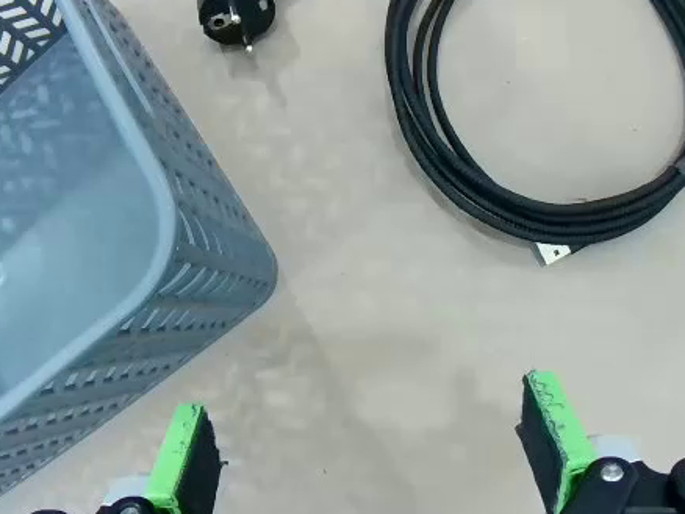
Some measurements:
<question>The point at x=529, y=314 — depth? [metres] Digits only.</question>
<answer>0.234</answer>
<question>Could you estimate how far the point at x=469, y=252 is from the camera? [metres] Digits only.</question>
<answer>0.241</answer>
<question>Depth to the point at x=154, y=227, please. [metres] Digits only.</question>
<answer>0.268</answer>
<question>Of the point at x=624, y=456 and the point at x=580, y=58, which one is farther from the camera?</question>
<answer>point at x=580, y=58</answer>
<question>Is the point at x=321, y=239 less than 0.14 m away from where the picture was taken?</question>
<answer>No</answer>
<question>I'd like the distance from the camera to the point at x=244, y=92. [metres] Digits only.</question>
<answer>0.267</answer>
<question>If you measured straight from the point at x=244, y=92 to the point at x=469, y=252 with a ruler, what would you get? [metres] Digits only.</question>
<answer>0.133</answer>
